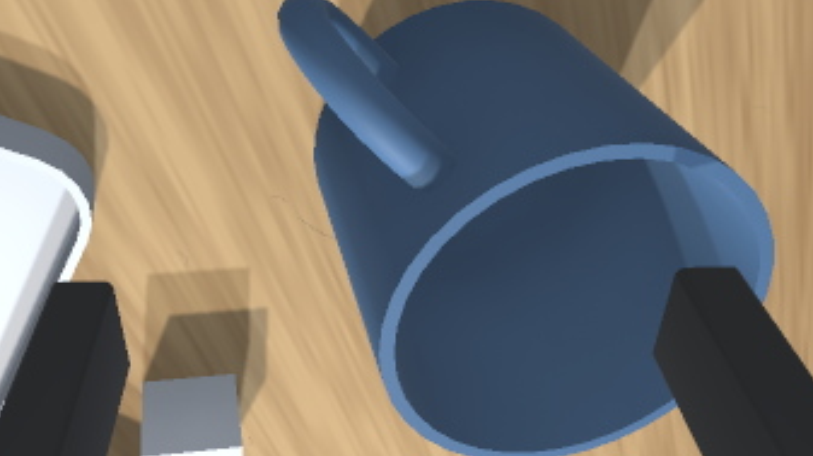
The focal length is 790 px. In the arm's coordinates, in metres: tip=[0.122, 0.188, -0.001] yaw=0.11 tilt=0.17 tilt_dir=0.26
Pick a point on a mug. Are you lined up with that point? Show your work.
Mug: at (536, 264)
Going straight down, the gripper lands at: (304, 87)
Gap right in the image ≈ 0.063 m
Gap up in the image ≈ -0.053 m
Image right, in the arm's axes = (cos(yaw), sin(yaw)) = (cos(0.11), sin(0.11)) = (0.994, 0.110)
Image up, in the arm's axes = (-sin(yaw), cos(yaw)) = (-0.110, 0.994)
Move = gap right × image right + gap up × image up = 0.063 × (0.994, 0.110) + (-0.053) × (-0.110, 0.994) = (0.068, -0.046) m
Goal = tip + move = (0.122, 0.188) + (0.068, -0.046) = (0.190, 0.142) m
Distance to move = √(0.068² + (-0.046)²) = 0.082 m
Lined up (within 0.02 m)? 0.082 ≥ 0.02, so no
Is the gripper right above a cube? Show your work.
Cube: at (191, 447)
Going straight down, the gripper lands at: (304, 87)
Gap right in the image ≈ -0.040 m
Gap up in the image ≈ -0.097 m
Image right, in the arm's axes = (cos(yaw), sin(yaw)) = (cos(0.11), sin(0.11)) = (0.994, 0.110)
Image up, in the arm's axes = (-sin(yaw), cos(yaw)) = (-0.110, 0.994)
Move = gap right × image right + gap up × image up = -0.040 × (0.994, 0.110) + (-0.097) × (-0.110, 0.994) = (-0.029, -0.101) m
Goal = tip + move = (0.122, 0.188) + (-0.029, -0.101) = (0.093, 0.087) m
Distance to move = √((-0.029)² + (-0.101)²) = 0.105 m
Lined up (within 0.02 m)? 0.105 ≥ 0.02, so no
